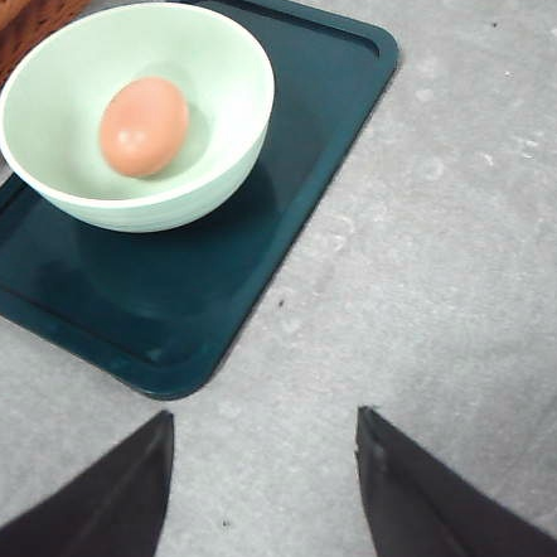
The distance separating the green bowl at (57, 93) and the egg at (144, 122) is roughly forty-nine millimetres.
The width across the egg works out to fifty-three millimetres.
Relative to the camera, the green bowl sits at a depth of two hundred ninety-five millimetres.
